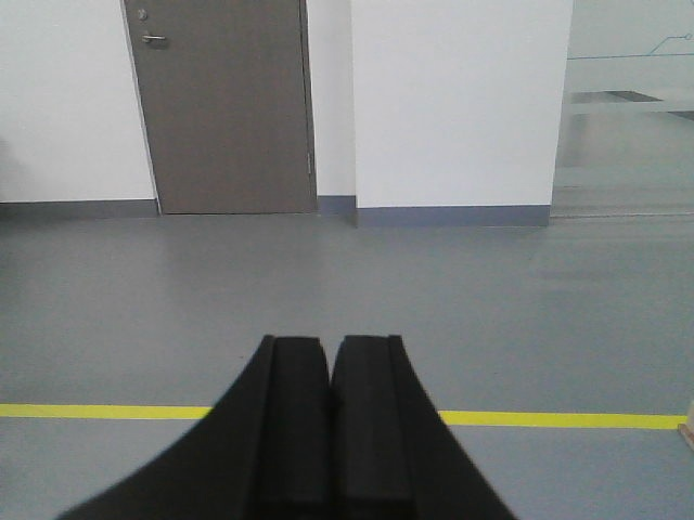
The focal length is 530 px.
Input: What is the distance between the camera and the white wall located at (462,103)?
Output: The scene depth at the white wall located at (462,103) is 8.1 feet.
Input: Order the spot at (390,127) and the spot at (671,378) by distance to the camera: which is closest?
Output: Between the spot at (390,127) and the spot at (671,378), the one that comes first in depth is the spot at (671,378).
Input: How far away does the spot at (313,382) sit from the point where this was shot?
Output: The distance from the camera to the spot at (313,382) is 0.4 feet.
